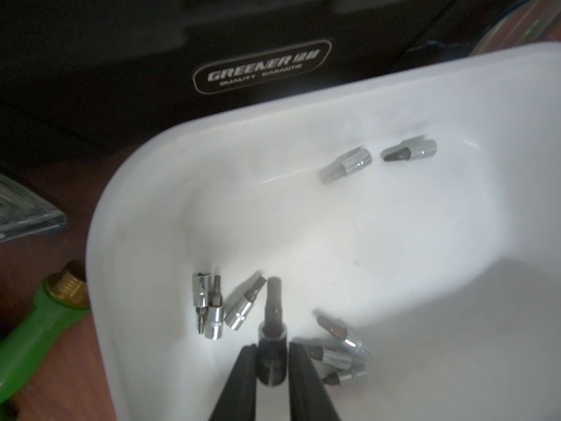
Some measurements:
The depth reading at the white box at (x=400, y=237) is 16.5 centimeters.
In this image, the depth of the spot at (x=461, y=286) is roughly 16.6 centimeters.
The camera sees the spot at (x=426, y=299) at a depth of 16.4 centimeters.
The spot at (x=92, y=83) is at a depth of 7.9 centimeters.
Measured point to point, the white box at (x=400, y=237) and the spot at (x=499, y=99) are 9.2 centimeters apart.
